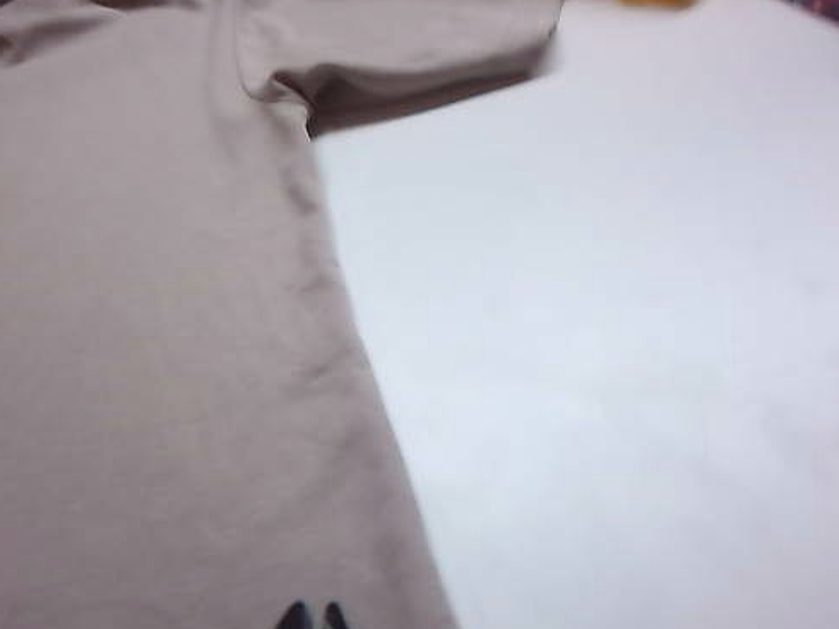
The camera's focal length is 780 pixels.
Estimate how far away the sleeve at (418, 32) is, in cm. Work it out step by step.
Physical size ≈ 21.1 cm
Endpoints: (239, 48), (554, 20)
Size in pixels = √((554 - 239)² + (48 - 20)²) = 316 px
Depth = focal length × physical size / size in pixels = 780 × 21.1 / 316 = 52.1 cm
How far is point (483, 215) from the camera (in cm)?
37.7
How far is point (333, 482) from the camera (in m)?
0.286
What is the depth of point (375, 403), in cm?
30.8
